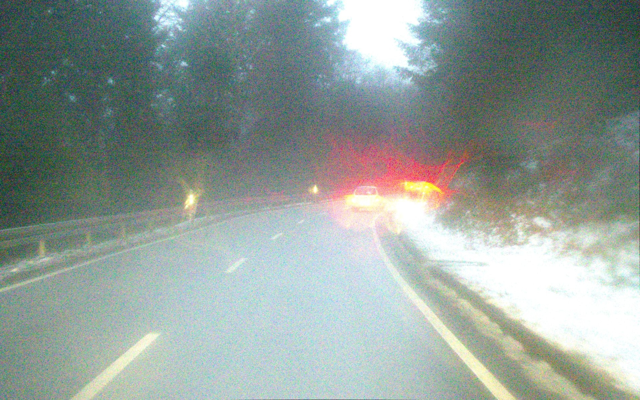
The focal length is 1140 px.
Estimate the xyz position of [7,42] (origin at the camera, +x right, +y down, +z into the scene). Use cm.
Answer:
(-899, -441, 3304)

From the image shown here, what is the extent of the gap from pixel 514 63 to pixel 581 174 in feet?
42.8

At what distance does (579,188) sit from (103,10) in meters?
39.5

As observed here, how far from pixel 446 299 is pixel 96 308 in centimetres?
485

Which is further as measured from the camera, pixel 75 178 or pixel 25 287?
pixel 75 178

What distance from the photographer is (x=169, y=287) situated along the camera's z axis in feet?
56.3

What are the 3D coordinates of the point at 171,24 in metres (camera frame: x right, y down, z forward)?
(-7.52, -8.76, 58.72)

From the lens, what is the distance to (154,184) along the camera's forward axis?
5608cm

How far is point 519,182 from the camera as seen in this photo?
31075mm

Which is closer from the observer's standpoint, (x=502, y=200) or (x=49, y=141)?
(x=502, y=200)

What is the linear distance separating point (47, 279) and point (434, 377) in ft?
34.4

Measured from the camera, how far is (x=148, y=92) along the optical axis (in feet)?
194

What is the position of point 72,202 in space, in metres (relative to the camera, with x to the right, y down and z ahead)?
(-9.45, 0.24, 43.99)

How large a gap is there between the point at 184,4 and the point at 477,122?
16220 mm

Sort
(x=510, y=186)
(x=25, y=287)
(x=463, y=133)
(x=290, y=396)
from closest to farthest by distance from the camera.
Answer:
(x=290, y=396) < (x=25, y=287) < (x=510, y=186) < (x=463, y=133)

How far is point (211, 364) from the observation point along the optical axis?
9.79 metres

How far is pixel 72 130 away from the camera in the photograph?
45698mm

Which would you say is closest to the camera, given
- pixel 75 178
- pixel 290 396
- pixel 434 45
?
pixel 290 396

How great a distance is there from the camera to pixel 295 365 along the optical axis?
970cm

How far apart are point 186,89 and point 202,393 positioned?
50.4 metres

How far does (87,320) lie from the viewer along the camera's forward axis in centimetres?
1266

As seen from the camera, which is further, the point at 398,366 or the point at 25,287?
the point at 25,287

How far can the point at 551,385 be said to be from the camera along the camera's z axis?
29.8 feet
